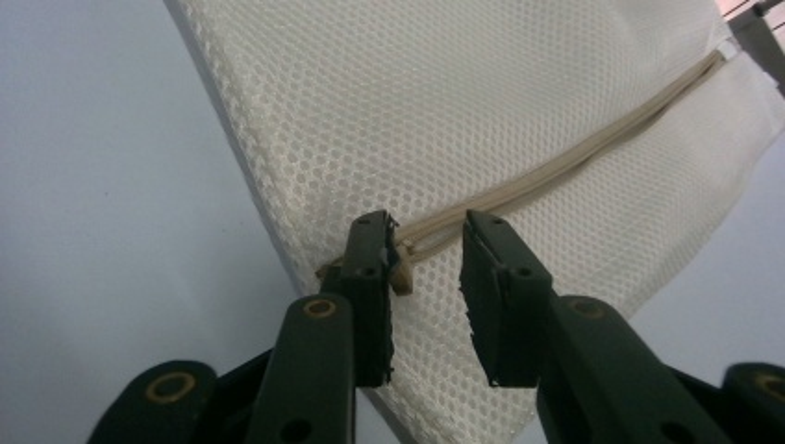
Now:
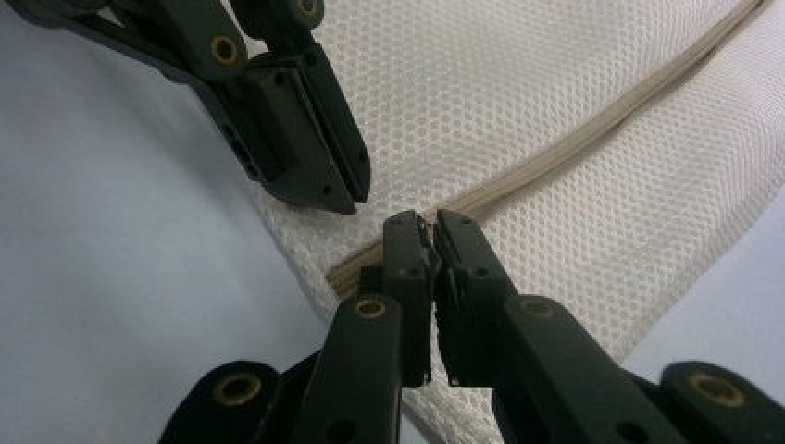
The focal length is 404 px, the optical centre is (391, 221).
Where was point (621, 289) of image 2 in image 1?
hidden
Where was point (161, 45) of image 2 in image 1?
moved
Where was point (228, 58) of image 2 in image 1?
moved
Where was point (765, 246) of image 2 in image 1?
[698, 281]
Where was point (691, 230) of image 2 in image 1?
[641, 261]
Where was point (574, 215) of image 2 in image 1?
[547, 240]
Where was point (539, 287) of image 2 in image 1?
hidden
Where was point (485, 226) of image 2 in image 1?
hidden
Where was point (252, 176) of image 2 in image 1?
moved
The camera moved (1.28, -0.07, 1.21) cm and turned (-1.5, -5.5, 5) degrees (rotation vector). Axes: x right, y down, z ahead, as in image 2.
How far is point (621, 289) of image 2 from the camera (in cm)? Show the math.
Match in image 1: hidden, so can't triangulate
Depth ≈ 12.7 cm
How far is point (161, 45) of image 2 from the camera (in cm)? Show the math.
Match in image 1: it moved, so can't triangulate
Depth ≈ 7.5 cm
